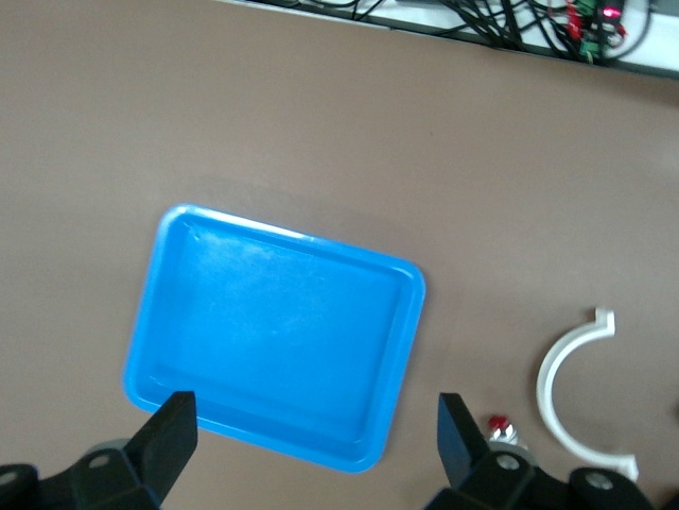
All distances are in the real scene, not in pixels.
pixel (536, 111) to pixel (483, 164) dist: 91 millimetres.
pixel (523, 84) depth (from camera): 501 millimetres.
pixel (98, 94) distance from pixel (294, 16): 277 millimetres.
